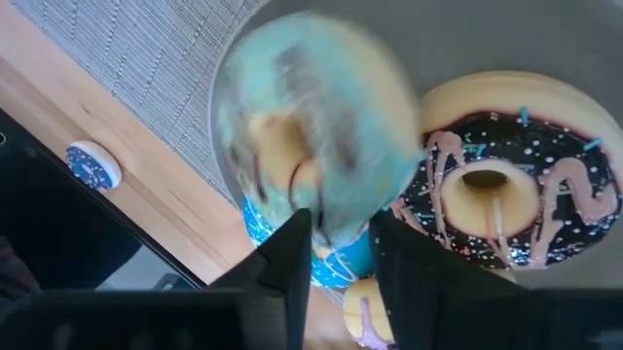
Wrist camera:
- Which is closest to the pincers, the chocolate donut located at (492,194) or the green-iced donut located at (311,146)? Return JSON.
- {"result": "green-iced donut"}
